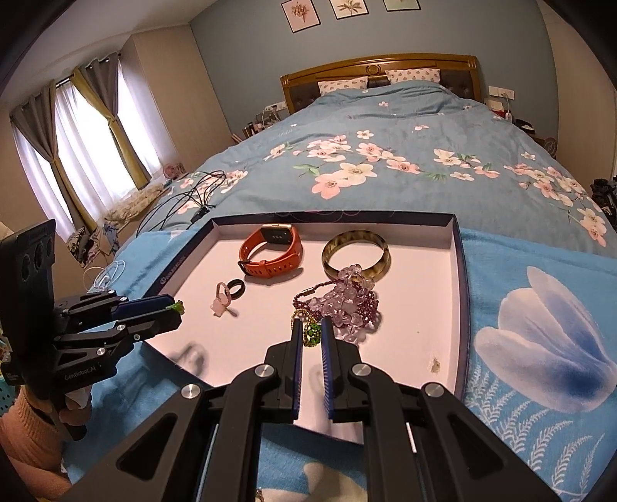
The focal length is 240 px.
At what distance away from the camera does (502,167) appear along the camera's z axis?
0.447 m

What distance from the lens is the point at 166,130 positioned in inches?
70.36

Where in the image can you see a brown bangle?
(355,251)

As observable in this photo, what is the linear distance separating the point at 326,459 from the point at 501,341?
14.0cm

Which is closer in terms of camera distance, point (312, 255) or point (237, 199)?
point (312, 255)

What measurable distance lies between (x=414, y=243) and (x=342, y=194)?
0.259 meters

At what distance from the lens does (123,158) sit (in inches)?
66.32

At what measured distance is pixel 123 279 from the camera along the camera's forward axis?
0.332 meters

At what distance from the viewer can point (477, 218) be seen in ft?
1.032

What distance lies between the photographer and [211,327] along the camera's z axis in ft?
0.672

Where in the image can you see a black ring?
[235,288]

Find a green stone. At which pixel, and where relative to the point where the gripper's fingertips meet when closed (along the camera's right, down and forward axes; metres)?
[311,332], offset (0.000, 0.000, -0.001)

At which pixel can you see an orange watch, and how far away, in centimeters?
(270, 249), 26.3 centimeters

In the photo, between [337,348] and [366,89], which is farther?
[366,89]

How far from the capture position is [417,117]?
917 mm

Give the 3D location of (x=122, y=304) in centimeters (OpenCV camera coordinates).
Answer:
(-15.6, 3.0, 15.0)

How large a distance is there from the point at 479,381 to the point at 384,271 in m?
0.120

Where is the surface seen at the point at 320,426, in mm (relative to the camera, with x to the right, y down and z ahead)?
(7, 98, 123)

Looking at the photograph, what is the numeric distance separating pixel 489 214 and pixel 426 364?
338mm

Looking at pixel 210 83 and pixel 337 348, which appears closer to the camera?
pixel 337 348

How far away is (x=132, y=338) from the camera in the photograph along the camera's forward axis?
5.11 inches

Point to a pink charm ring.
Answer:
(220, 303)
